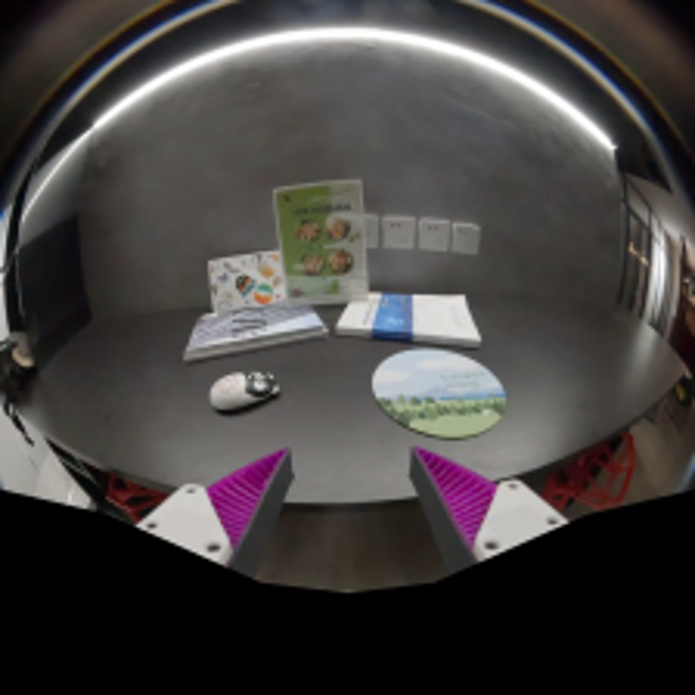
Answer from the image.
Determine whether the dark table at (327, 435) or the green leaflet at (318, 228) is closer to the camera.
The dark table

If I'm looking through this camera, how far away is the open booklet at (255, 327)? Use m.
0.579 metres

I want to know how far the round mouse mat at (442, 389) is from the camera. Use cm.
39.6 centimetres

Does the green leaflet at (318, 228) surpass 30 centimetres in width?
No

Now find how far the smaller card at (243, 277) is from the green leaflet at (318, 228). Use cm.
24.6 centimetres

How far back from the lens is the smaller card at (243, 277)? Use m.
0.686 metres

